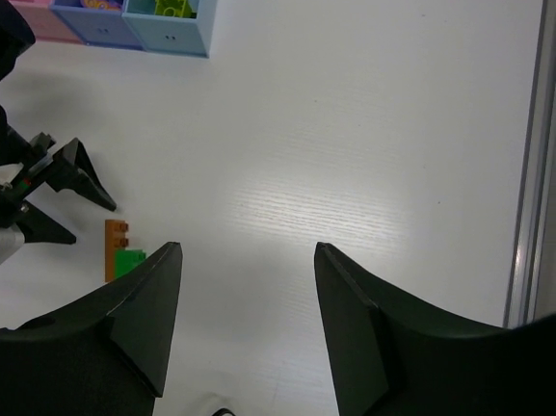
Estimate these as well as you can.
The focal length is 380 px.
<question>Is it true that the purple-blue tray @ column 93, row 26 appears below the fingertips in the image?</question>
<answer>No.</answer>
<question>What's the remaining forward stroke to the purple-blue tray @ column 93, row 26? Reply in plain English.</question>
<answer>Measured along the approach axis, the fingertips are short of the purple-blue tray @ column 93, row 26 by 30.9 centimeters.</answer>
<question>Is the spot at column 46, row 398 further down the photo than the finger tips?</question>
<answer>Yes.</answer>
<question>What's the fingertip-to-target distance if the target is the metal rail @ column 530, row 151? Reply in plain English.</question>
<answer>The gap between the jaw tips and the metal rail @ column 530, row 151 is about 39.7 centimeters.</answer>
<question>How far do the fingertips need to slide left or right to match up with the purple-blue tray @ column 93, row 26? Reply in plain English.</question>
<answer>For the fingers to line up with the purple-blue tray @ column 93, row 26, the hand should shift 16.2 centimeters left.</answer>
